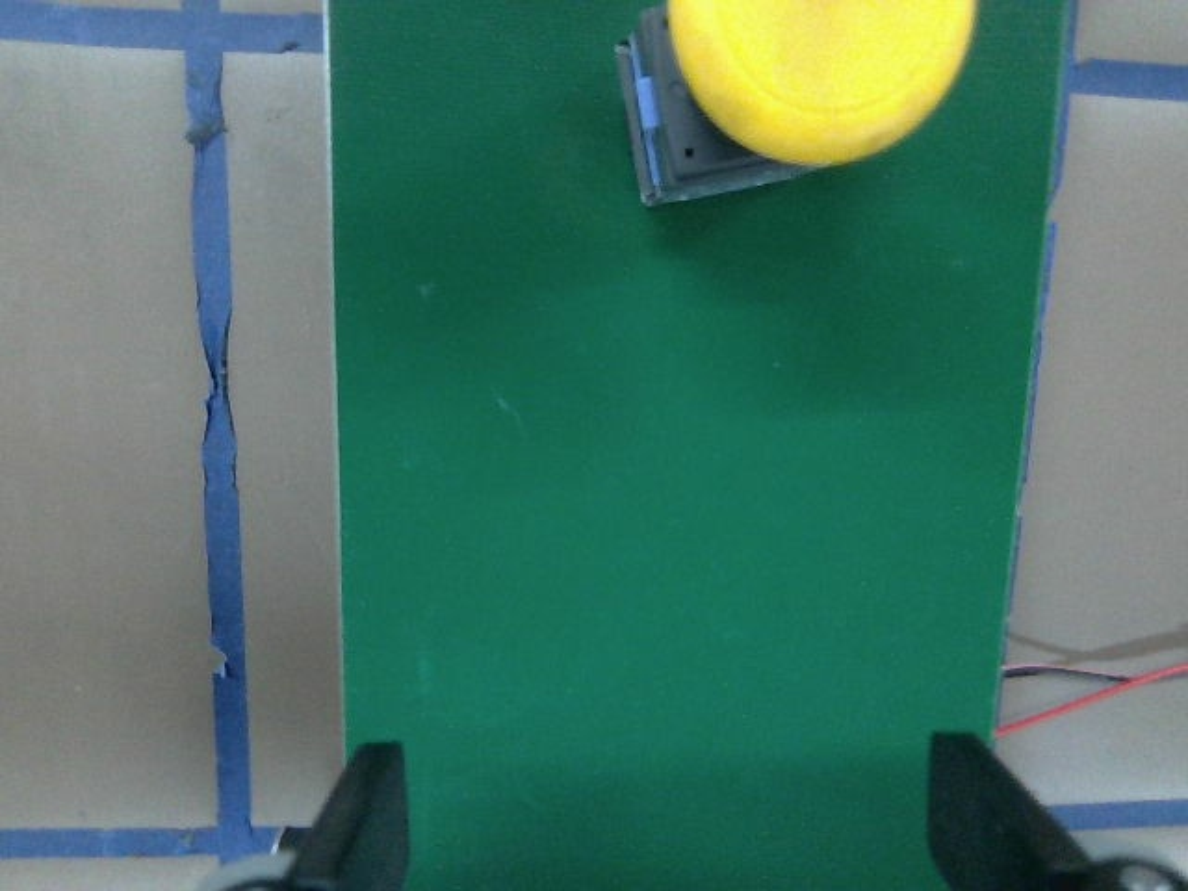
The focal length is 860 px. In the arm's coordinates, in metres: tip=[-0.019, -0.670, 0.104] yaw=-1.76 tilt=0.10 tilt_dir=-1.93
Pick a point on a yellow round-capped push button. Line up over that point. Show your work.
Yellow round-capped push button: at (810, 82)
Where the gripper would land: (636, 684)
Gap right in the image: about 0.016 m
Gap up in the image: about 0.110 m
Image right, in the arm's axes = (cos(yaw), sin(yaw)) = (cos(-1.76), sin(-1.76)) = (-0.188, -0.982)
Image up, in the arm's axes = (-sin(yaw), cos(yaw)) = (0.982, -0.188)
Move = gap right * image right + gap up * image up = 0.016 * (-0.188, -0.982) + 0.110 * (0.982, -0.188) = (0.105, -0.036) m
Target = tip + move = (-0.019, -0.670) + (0.105, -0.036) = (0.086, -0.706) m
Distance to move = sqrt(0.105^2 + (-0.036)^2) = 0.111 m
Lined up to begin with (within 0.02 m)? 0.111 >= 0.02, so no
